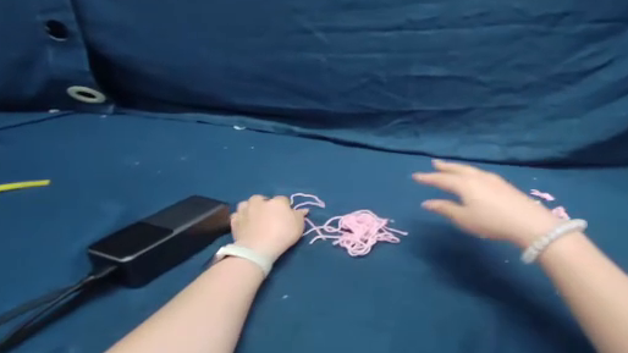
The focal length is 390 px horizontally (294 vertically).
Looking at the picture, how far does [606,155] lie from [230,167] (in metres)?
0.68

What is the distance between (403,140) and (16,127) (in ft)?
2.67

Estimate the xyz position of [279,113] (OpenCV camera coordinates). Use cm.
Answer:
(-7.7, -20.6, 97.0)

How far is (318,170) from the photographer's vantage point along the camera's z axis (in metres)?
0.68

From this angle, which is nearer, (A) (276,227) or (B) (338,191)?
(A) (276,227)

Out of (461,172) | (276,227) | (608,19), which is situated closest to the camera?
(461,172)

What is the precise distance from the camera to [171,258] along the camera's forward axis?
0.44 m

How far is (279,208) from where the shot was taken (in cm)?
49.5

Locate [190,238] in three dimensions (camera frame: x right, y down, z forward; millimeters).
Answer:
(-122, 84, 453)

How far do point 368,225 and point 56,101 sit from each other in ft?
3.00

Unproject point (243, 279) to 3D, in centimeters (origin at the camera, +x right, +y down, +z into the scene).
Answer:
(-5.7, 12.1, 37.9)

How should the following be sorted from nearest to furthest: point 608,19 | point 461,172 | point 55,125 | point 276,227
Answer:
point 461,172 < point 276,227 < point 608,19 < point 55,125

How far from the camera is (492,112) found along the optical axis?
2.178 feet

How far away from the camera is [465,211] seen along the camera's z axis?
1.076ft

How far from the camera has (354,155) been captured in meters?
0.74

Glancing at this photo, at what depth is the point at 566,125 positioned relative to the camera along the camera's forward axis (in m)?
0.60

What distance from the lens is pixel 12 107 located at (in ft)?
3.48

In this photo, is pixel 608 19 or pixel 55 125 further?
pixel 55 125

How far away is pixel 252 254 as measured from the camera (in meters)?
0.40

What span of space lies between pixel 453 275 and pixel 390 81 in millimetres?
481

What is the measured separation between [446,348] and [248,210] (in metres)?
0.29

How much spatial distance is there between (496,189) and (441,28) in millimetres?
451
